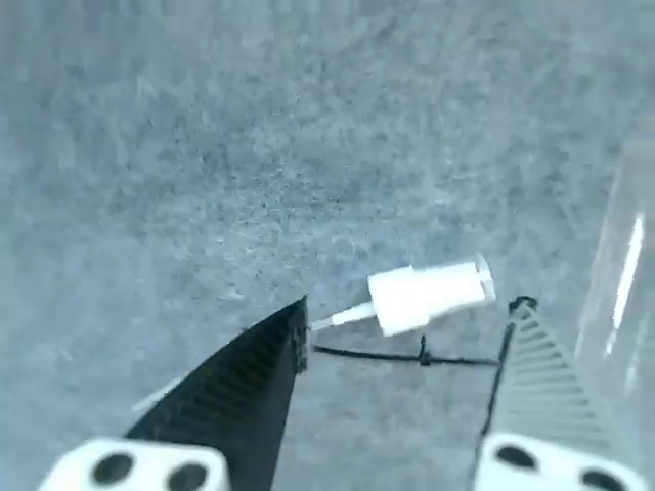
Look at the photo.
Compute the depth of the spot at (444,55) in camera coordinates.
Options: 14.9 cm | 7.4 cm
14.9 cm

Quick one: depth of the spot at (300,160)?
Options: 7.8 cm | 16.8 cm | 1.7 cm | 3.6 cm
16.8 cm

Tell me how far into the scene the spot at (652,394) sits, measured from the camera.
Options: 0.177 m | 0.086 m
0.177 m

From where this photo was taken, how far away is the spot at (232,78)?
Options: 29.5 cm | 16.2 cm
16.2 cm

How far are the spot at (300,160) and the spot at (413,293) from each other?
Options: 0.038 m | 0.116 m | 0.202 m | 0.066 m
0.066 m

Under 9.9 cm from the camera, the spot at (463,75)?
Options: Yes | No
No

